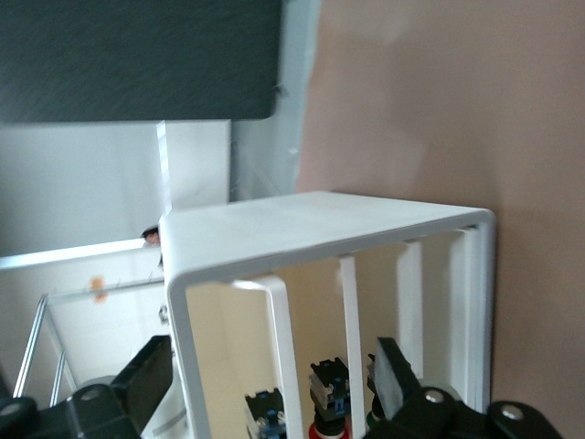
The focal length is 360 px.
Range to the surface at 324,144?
The camera is 63.6 cm from the surface at 324,144.

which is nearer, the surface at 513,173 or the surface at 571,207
I'd say the surface at 571,207.

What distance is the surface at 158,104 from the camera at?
Close to 251.1 cm.

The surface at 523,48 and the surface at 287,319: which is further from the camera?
The surface at 523,48 is the farther one.

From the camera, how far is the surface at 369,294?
It's roughly 34.8 cm from the lens.

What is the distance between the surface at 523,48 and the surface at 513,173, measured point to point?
Around 10.3 cm.

